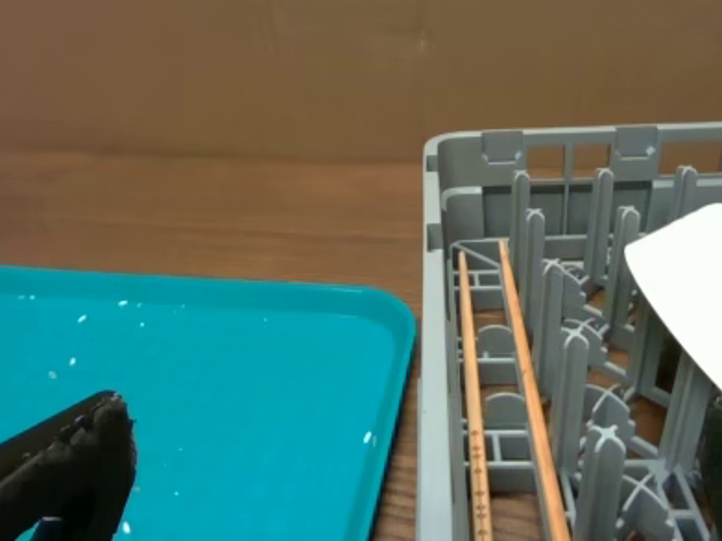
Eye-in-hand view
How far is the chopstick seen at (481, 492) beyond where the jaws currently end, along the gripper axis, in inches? 4.2 inches
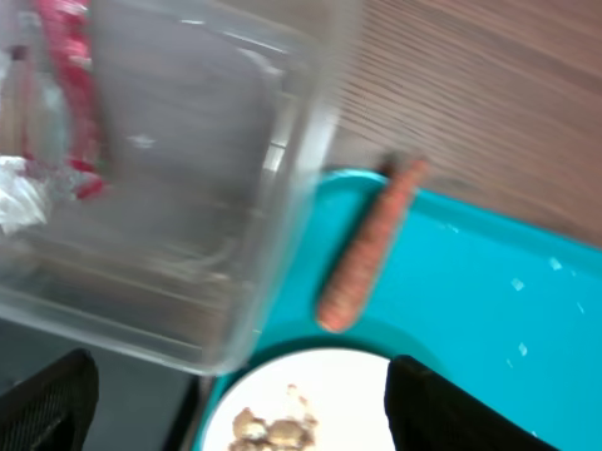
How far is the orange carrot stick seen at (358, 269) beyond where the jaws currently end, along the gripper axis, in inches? 5.8 inches
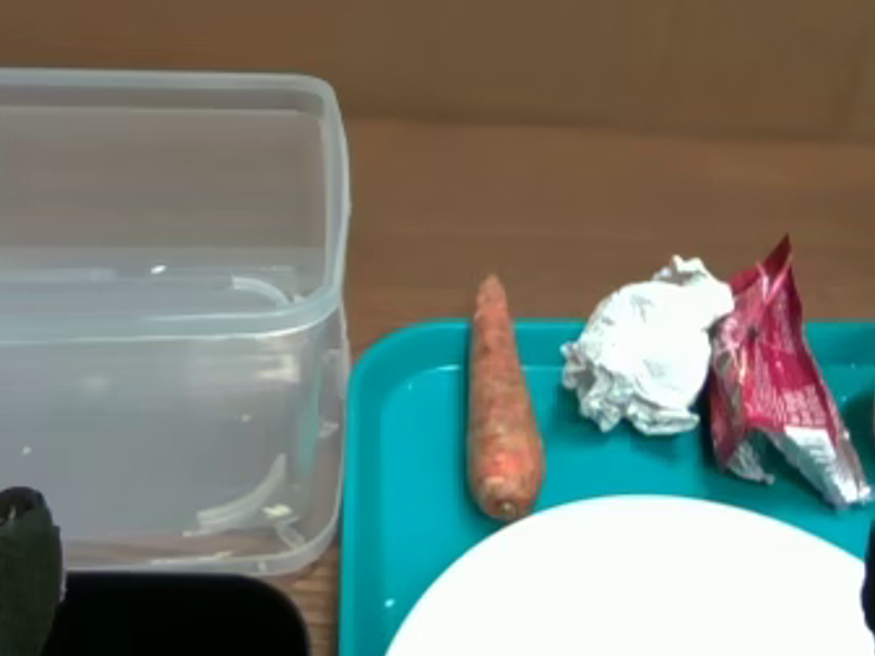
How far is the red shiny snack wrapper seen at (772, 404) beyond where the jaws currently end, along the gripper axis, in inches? 8.0 inches
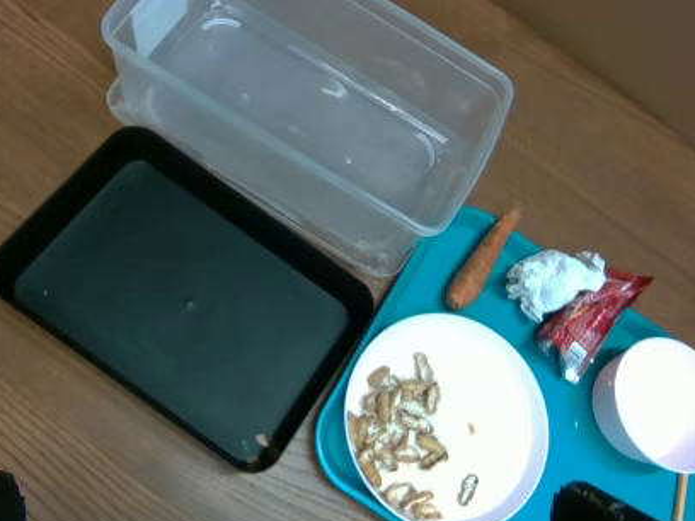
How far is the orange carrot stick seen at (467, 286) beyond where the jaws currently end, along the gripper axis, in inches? 15.5 inches
